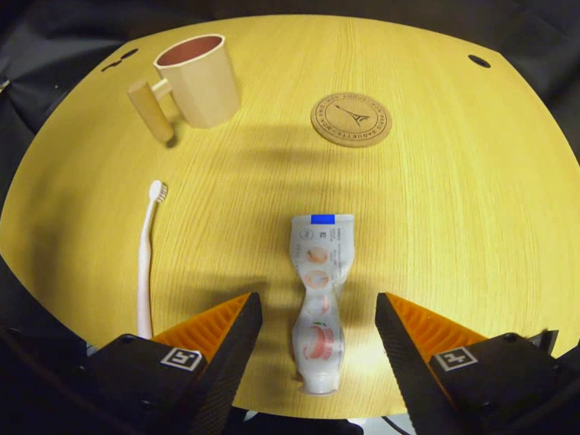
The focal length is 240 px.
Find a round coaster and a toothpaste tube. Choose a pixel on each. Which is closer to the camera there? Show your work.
Round coaster: pixel (348, 116), depth ≈ 25.8 cm
Toothpaste tube: pixel (321, 242), depth ≈ 17.7 cm
Depths: 17.7 < 25.8
Closer: toothpaste tube
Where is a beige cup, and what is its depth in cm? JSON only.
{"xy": [191, 64], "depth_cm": 17.5}
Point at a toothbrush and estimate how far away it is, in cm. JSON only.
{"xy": [158, 188], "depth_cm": 20.1}
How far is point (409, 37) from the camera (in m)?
0.377
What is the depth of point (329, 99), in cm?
27.2
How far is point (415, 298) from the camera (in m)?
0.170
